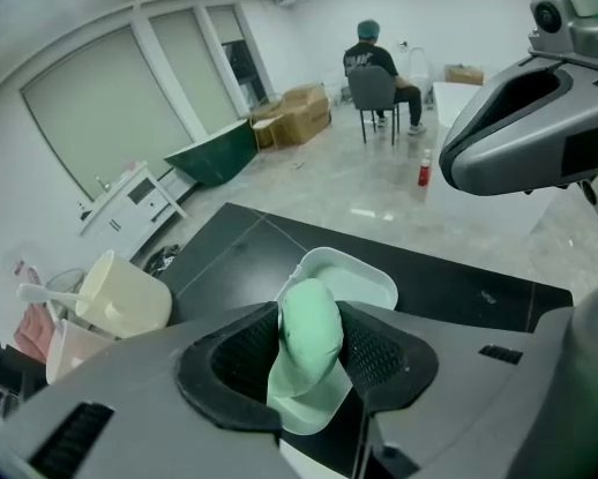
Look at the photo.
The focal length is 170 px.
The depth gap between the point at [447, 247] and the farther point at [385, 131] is 1.0 meters.
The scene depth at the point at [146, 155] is 1.7 meters.
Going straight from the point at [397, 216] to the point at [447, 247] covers 0.4 meters.
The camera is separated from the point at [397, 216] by 1.1 meters.
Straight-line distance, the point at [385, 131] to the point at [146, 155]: 3.2 meters.
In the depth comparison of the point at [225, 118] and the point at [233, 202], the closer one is the point at [233, 202].
